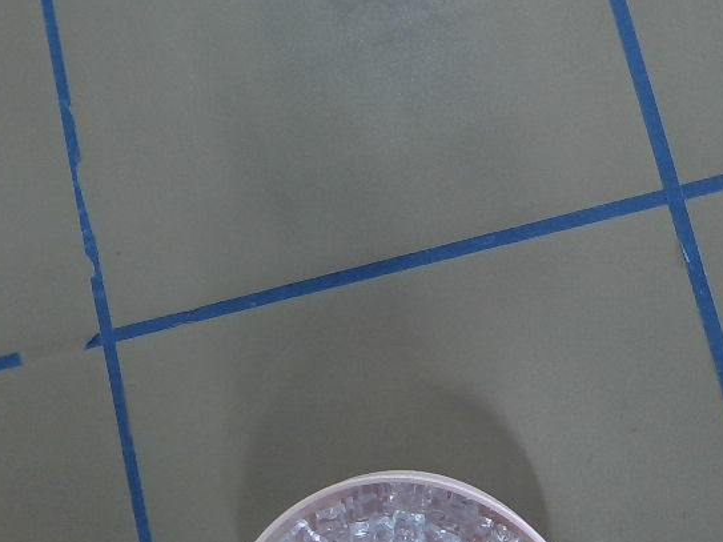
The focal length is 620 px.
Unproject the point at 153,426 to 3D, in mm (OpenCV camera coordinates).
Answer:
(-149, 112, 449)

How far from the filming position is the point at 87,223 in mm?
463

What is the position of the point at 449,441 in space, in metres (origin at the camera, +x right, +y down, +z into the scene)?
(0.058, 0.113, 0.412)

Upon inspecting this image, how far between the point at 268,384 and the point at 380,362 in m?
0.08

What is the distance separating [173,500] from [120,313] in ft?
0.46

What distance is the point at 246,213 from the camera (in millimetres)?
442

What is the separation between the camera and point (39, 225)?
47.0 cm

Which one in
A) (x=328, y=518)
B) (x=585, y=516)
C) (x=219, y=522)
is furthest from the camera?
(x=219, y=522)

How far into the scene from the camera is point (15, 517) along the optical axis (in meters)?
0.46

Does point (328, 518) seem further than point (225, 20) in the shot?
No

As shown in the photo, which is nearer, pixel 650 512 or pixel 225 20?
pixel 650 512

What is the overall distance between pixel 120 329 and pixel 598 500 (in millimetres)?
349

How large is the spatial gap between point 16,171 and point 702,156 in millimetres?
492

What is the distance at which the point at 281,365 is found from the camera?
43.4 cm

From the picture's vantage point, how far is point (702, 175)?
1.282 feet

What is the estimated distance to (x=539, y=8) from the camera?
0.41 m

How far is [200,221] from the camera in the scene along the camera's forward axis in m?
0.45

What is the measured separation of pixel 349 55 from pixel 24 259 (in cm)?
28.9

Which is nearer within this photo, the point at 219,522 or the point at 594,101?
the point at 594,101

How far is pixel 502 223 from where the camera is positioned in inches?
16.21

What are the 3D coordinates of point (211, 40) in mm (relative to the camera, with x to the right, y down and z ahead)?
(-111, -170, 452)

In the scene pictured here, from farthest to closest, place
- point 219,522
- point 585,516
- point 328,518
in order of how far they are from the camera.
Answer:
point 219,522
point 585,516
point 328,518

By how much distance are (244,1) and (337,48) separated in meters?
0.08
